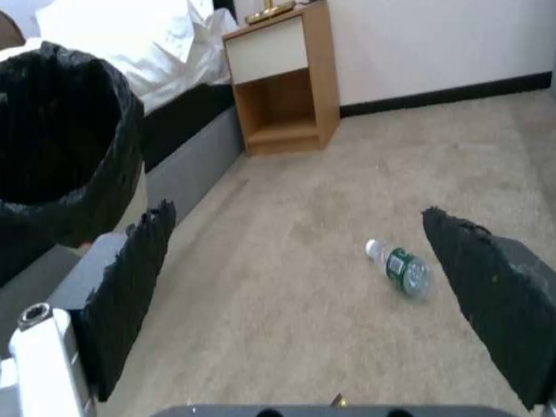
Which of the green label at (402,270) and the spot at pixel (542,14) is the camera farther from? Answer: The spot at pixel (542,14).
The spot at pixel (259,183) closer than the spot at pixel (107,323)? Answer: No.
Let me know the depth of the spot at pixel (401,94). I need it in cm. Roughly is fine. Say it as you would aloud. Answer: One hundred forty-three centimetres.
